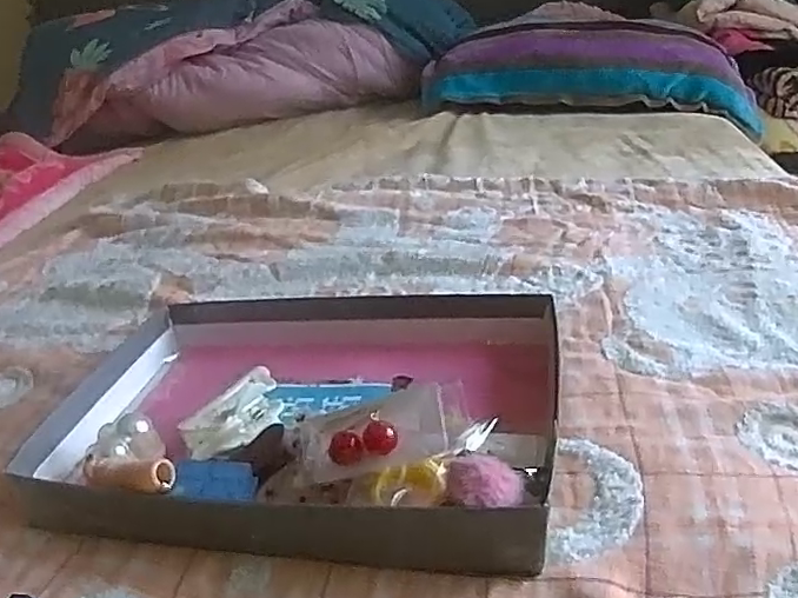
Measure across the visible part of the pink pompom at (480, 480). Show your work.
Physical size ~ 3.5 cm
Opposite edges: (446, 480), (523, 480)
Size in the image = 523 - 446 = 77 px
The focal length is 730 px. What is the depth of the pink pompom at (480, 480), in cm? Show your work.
Depth = focal length * physical size / size in the image = 730 * 3.5 / 77 = 33.2 cm
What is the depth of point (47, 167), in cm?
114.3
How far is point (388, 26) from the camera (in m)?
1.330
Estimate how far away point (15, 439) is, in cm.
48.7
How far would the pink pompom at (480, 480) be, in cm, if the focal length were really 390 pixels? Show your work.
Depth = focal length * physical size / size in the image = 390 * 3.5 / 77 = 17.7 cm
